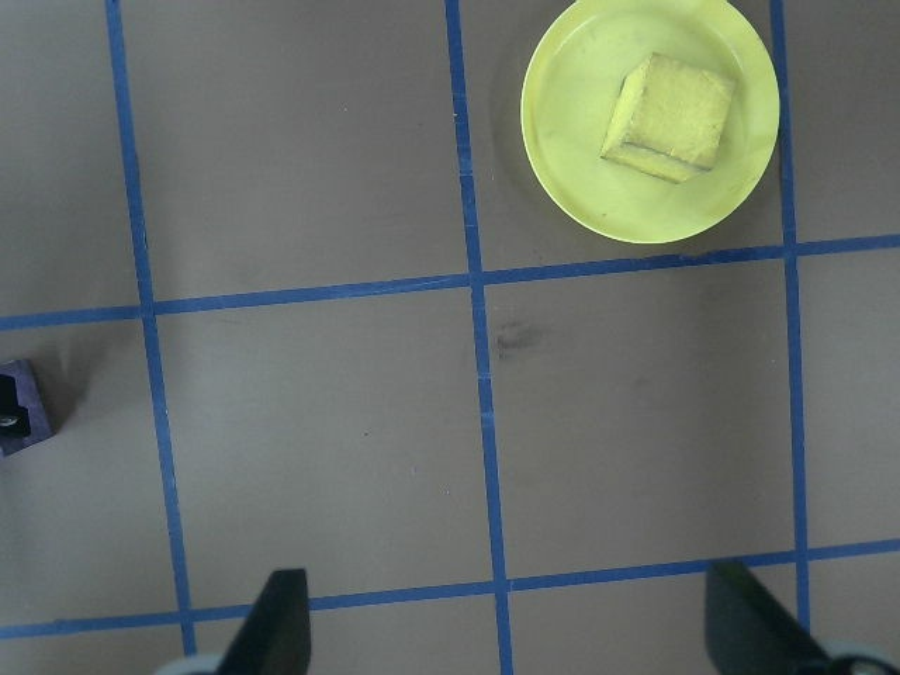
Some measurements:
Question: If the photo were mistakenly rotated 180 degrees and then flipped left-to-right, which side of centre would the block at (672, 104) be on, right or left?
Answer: right

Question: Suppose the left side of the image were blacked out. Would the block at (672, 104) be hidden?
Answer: no

